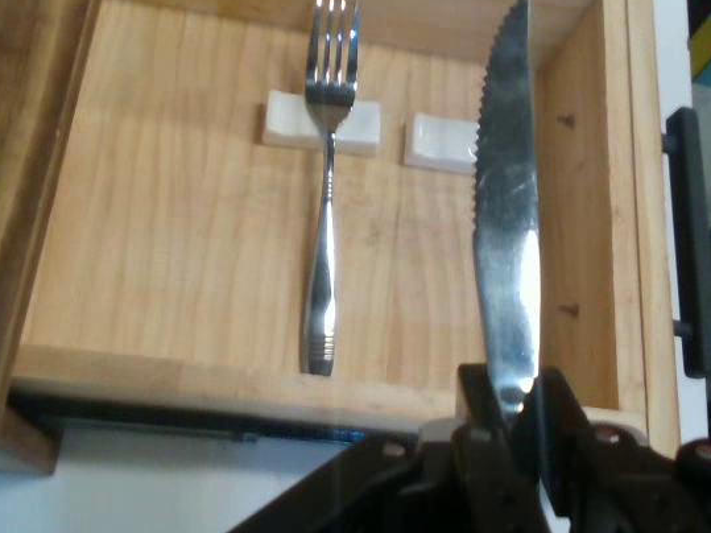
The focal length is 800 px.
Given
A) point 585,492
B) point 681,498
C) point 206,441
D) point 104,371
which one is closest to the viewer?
point 681,498

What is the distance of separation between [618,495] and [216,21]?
0.49m

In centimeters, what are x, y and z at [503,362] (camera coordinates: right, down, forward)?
(3.1, 2.0, 16.8)

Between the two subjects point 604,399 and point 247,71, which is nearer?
point 604,399

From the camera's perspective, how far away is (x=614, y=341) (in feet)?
1.35

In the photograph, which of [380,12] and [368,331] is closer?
[368,331]

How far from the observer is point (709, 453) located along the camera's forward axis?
13.4cm

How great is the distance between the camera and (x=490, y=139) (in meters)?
0.18

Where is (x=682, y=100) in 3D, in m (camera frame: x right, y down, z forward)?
(0.244, -0.124, 0.599)

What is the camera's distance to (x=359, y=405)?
1.220 ft

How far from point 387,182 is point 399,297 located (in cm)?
7.8

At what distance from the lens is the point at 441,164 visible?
520mm

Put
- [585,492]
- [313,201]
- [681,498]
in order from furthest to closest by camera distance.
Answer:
[313,201] → [585,492] → [681,498]

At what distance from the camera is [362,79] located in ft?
1.79

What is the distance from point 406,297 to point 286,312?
0.08m

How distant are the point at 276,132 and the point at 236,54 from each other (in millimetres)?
73

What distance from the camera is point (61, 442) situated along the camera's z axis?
1.472 ft

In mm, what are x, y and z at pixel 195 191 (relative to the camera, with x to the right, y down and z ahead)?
(-98, -46, 495)

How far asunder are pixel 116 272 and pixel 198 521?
0.15 m

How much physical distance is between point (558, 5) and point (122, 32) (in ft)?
0.92

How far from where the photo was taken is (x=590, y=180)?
470 millimetres

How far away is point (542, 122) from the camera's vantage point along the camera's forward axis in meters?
0.56

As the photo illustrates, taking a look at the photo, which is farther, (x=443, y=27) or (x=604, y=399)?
(x=443, y=27)
